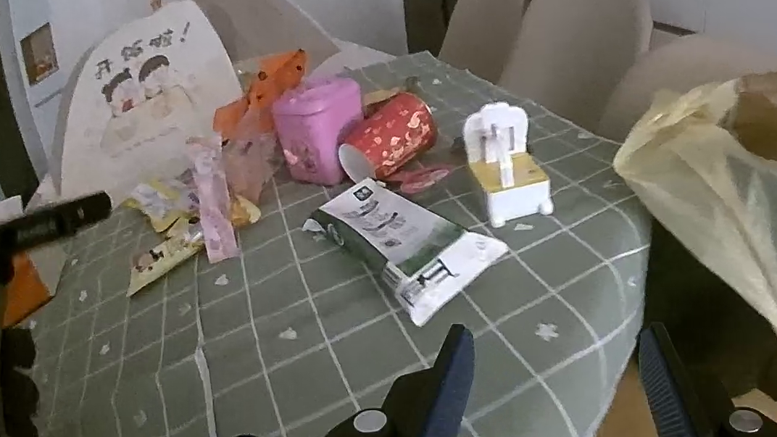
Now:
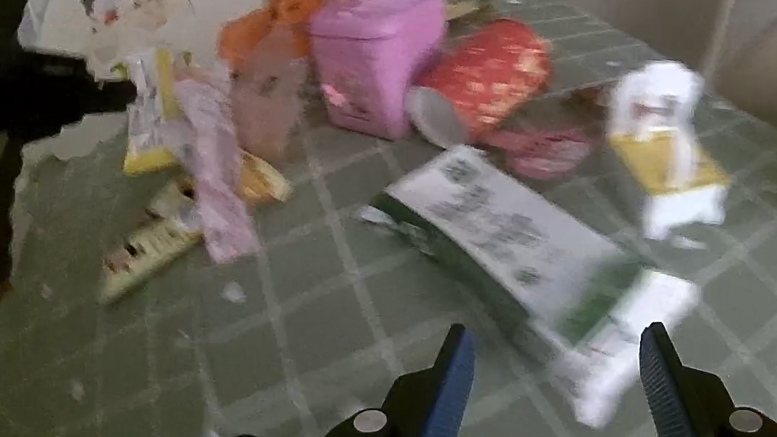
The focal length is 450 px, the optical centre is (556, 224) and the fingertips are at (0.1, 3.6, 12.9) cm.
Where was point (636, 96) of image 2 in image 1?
[478, 130]
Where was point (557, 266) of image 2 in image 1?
[411, 236]
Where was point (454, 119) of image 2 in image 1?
[366, 165]
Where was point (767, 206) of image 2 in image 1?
[601, 198]
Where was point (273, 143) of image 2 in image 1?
[253, 191]
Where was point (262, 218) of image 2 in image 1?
[244, 235]
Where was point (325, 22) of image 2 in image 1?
[281, 106]
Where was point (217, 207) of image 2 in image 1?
[214, 224]
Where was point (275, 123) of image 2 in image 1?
[254, 177]
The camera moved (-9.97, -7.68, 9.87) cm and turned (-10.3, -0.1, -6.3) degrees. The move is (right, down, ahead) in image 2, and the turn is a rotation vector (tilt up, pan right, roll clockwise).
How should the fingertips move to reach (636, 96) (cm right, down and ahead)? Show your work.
Match in image 1: (478, 130)
Lens distortion: small
Corrected for the turn = (478, 130) rotated by (10.3, 0.1, 6.3) degrees = (490, 33)
Shift in x = 490 - 636 = -146 px
Pixels from centre = 490 - 556 = -66 px
Depth = (focal length * move right - pixels from centre * move ahead) / shift = (450 * (-9.97) - (-66) * 9.87) / (-146) = (-4486.5 - (-651.42)) / (-146) = -3835.08 / (-146) = 26.3 cm
Right of the camera ≈ 4.9 cm
Down from the camera ≈ -7.8 cm
Offset = (right, down, depth) - fingertips = (4.9, -7.8, 26.3) - (0.1, 3.6, 12.9) = (4.8, -11.4, 13.4) cm
Between the fingers? no
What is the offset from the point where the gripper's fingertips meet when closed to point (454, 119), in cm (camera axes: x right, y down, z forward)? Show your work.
Match in image 1: (366, 165)
Lens distortion: too large to triangulate
Depth ≈ 26.5 cm
Right of the camera ≈ -6.2 cm
Down from the camera ≈ -6.4 cm
Offset = (right, down, depth) - fingertips = (-6.2, -6.4, 26.5) - (0.1, 3.6, 12.9) = (-6.3, -10.0, 13.6) cm
Between the fingers? no
